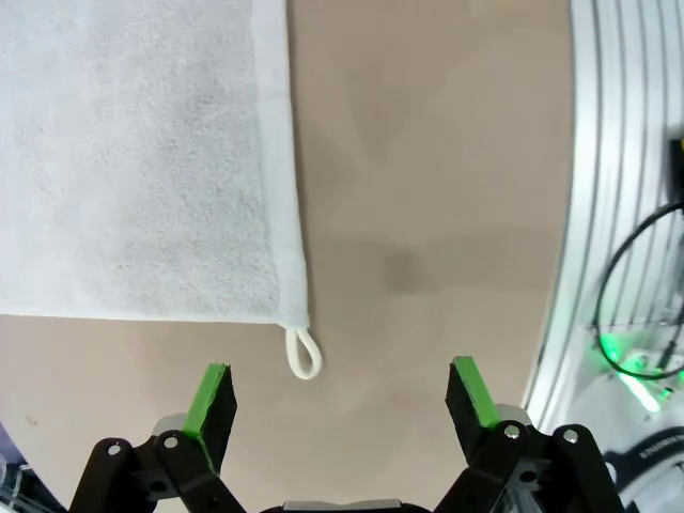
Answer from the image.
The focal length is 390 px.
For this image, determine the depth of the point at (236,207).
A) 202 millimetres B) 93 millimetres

A) 202 millimetres

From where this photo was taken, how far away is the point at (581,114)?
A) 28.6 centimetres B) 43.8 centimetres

A) 28.6 centimetres

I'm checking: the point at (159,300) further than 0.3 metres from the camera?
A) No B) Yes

A) No

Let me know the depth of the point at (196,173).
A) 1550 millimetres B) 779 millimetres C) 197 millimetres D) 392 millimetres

C) 197 millimetres

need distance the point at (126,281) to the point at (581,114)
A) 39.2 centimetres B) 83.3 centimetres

A) 39.2 centimetres

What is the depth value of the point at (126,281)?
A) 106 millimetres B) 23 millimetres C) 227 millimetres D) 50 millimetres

C) 227 millimetres

